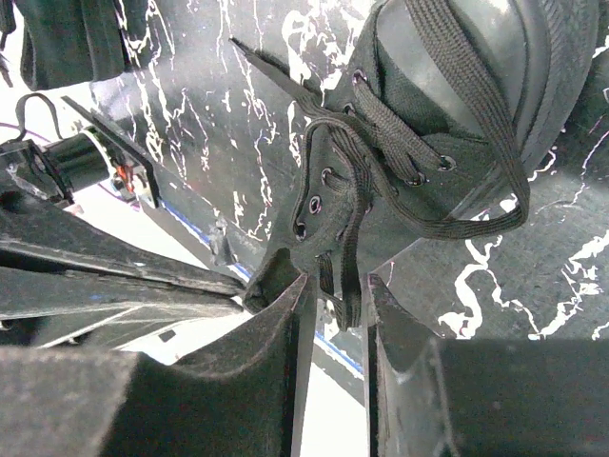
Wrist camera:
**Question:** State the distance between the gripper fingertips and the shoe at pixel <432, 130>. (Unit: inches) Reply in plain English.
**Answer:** Straight-line range from the fingertips to the shoe at pixel <432, 130>: 2.6 inches.

